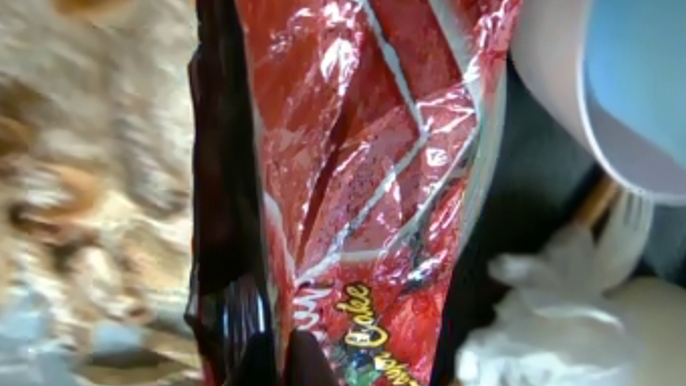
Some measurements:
The distance from the camera to point 565,174 is 9.7 inches.
Relative to the camera, point 178,152 sits at a depth of 6.2 inches.
Looking through the camera, point 630,160 is about 7.7 inches away.
Comparing how far point 467,229 and point 612,63 are from the camera, the farther is point 467,229.
For point 527,336 versus point 136,136, closer to the camera is point 136,136.
Measured in 3D, the distance from point 178,152 to point 630,160 is 5.1 inches.
Point 136,136 and point 612,63 are 4.5 inches apart.
